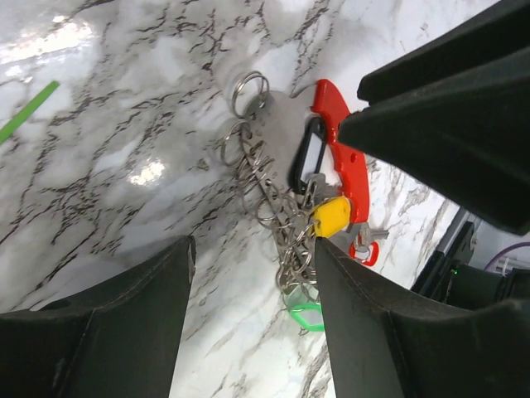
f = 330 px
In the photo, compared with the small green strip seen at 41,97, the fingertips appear lower.
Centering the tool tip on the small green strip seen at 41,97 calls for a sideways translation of 2.6 in to the left.
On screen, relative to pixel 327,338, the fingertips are higher.
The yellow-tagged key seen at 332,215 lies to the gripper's right.
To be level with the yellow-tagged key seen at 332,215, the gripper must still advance 2.0 in.
